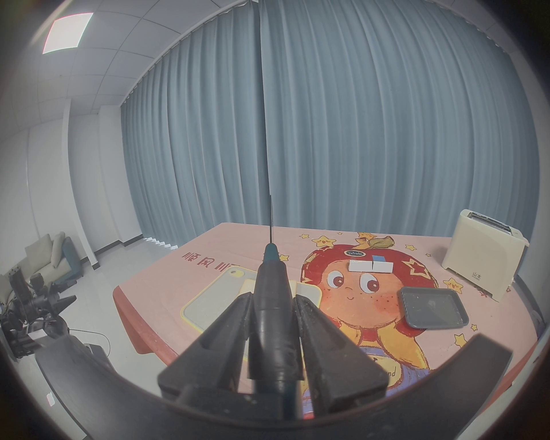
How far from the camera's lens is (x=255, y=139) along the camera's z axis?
1.019m

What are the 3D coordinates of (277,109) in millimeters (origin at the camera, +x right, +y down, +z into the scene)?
(19, -787, 913)

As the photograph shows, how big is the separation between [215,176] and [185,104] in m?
0.876

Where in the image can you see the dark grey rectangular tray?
[432, 307]

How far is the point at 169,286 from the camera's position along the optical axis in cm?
32.9

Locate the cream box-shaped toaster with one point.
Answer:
(484,251)

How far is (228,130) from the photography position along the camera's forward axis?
1099mm

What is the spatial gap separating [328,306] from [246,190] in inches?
43.48

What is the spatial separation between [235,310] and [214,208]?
1.522m

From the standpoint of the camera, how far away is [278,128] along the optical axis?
0.962 metres

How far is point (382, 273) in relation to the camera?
12.46 inches

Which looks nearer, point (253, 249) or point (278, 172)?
point (253, 249)

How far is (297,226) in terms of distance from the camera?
1.160 metres

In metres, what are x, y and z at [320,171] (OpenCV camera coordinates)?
(0.320, -0.339, 0.986)

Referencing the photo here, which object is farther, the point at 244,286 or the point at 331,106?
the point at 331,106

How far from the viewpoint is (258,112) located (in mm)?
954

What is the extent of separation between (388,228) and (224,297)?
1130 mm

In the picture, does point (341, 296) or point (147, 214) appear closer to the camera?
point (341, 296)

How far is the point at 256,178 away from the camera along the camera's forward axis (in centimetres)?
112.2
